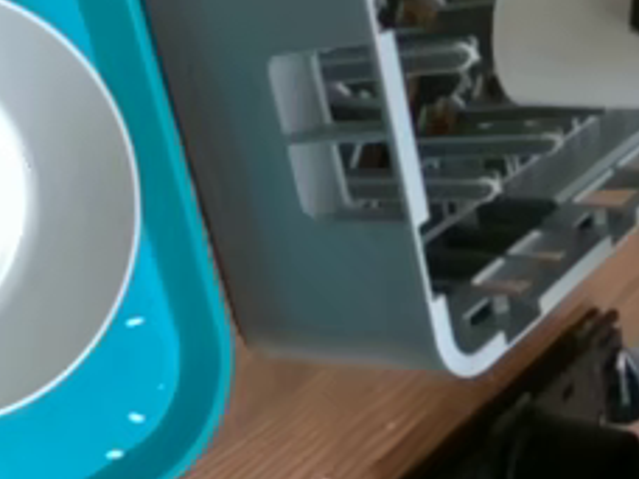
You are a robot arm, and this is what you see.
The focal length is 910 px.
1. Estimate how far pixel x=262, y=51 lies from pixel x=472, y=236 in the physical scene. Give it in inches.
roughly 6.8 in
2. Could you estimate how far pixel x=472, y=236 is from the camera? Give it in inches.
Estimated at 17.9 in.
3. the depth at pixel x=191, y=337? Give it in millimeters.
Its depth is about 366 mm.
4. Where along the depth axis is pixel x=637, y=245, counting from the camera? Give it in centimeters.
Approximately 67.9 cm.
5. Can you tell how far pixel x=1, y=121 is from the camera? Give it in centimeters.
It's roughly 29.3 cm from the lens.
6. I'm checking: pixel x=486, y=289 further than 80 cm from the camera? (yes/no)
No
